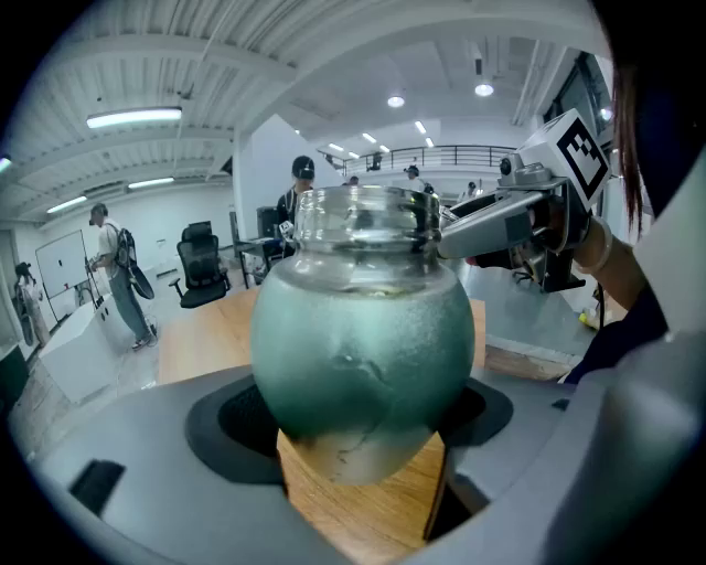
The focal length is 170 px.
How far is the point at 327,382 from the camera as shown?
46 millimetres

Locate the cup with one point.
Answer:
(359, 354)

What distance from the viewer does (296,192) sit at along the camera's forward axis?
1124 millimetres

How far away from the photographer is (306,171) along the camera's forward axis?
1.030m

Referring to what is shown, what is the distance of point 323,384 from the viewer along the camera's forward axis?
0.046m
